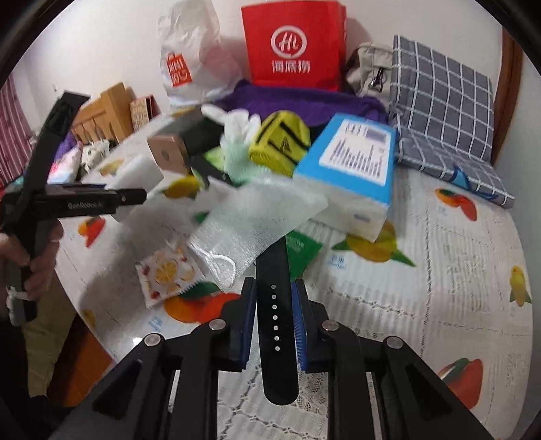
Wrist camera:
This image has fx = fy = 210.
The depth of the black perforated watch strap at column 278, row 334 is 9.6cm.
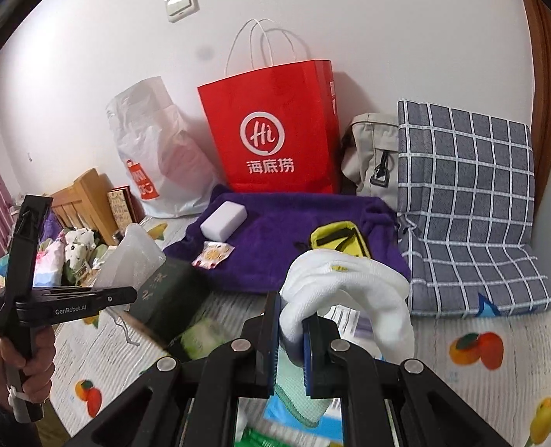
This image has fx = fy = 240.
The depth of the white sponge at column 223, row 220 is 43.1cm.
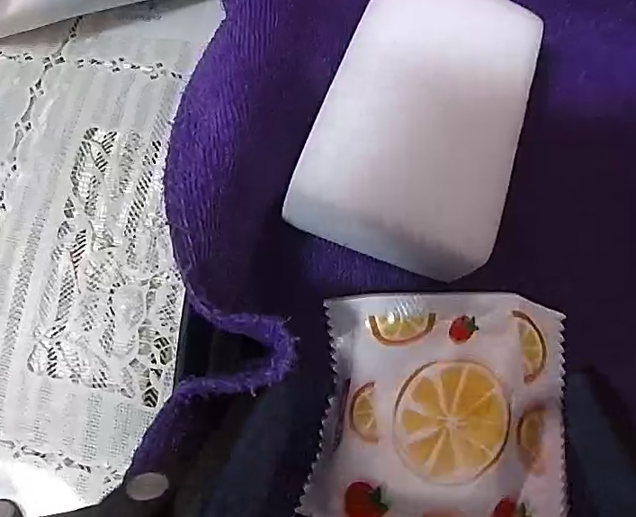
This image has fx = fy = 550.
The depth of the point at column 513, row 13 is 13.8cm.
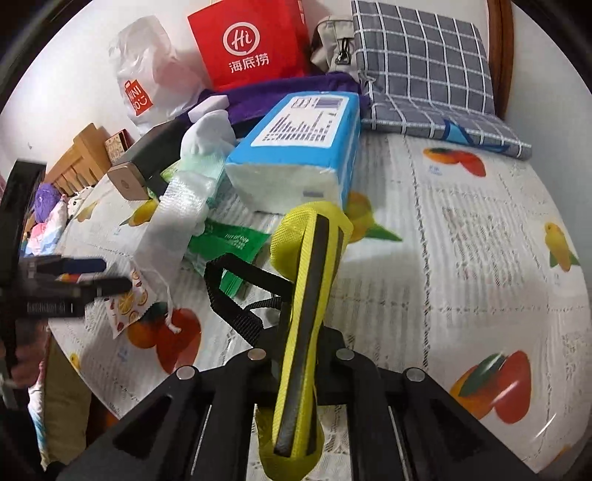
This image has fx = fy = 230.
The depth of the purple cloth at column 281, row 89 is 39.0cm.
